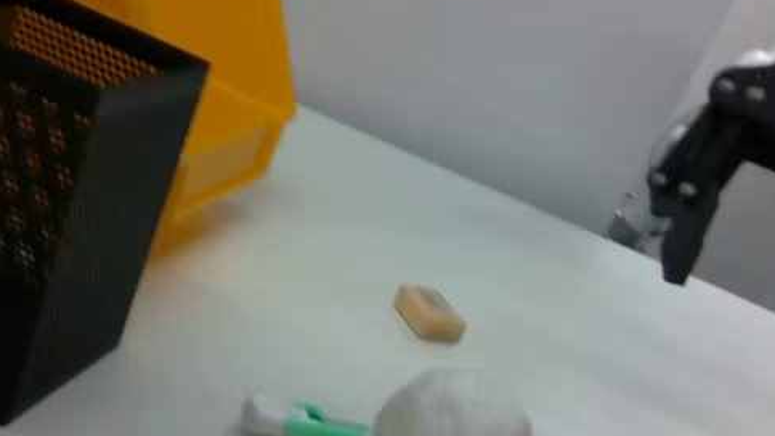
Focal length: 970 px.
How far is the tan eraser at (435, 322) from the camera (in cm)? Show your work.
Real size ≈ 3.7 cm
Edge pixels: (400, 287), (456, 342)
Apparent size = √((456 − 400)² + (342 − 287)²) = 78 px
Distance from the camera = focal length × real size / apparent size = 970 × 3.7 / 78 = 46.0 cm
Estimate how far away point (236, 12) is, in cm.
47.7
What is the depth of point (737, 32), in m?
2.33
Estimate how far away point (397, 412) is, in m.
0.31
